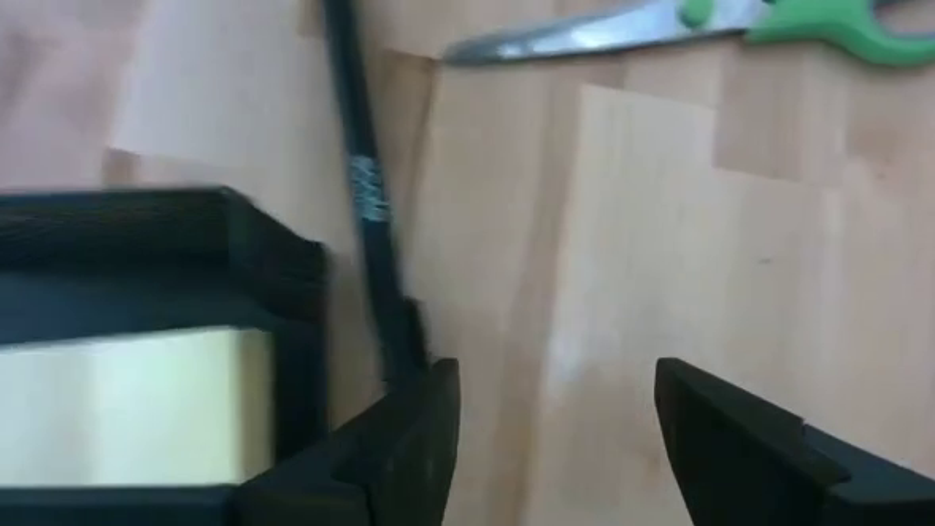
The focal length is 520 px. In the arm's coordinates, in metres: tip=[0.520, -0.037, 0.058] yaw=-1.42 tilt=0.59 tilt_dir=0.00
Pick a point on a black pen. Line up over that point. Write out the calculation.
Black pen: pixel (397, 328)
Where the gripper would land: (536, 389)
Error right in the image ≈ -0.038 m
Error up in the image ≈ 0.016 m
Image right, in the arm's axes = (cos(yaw), sin(yaw)) = (cos(-1.42), sin(-1.42)) = (0.150, -0.989)
Image up, in the arm's axes = (-sin(yaw), cos(yaw)) = (0.989, 0.150)
Move = error right × image right + error up × image up = -0.038 × (0.150, -0.989) + 0.016 × (0.989, 0.150) = (0.010, 0.040) m
Target = tip + move = (0.520, -0.037) + (0.010, 0.040) = (0.530, 0.003) m
Length of the move = √(0.010² + 0.040²) = 0.041 m
Lined up already (within 0.02 m)? 0.041 ≥ 0.02, so no
